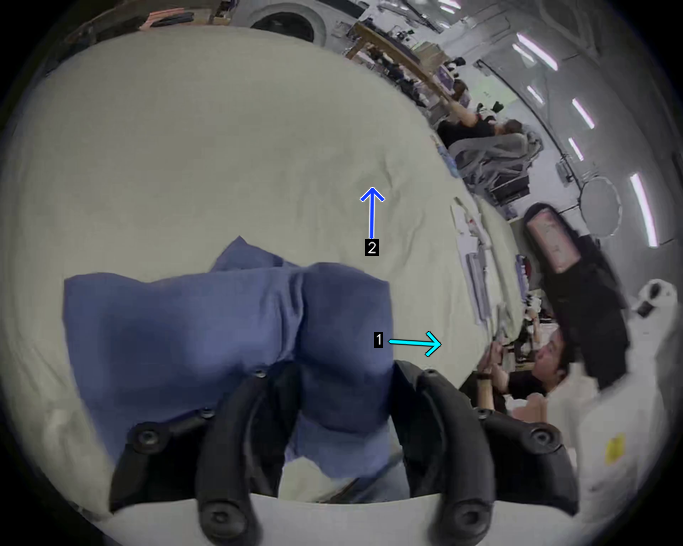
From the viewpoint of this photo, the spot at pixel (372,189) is 27.7 cm away.
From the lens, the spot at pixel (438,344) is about 27.9 cm away.
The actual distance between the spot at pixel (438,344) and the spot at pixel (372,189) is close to 25.4 cm.
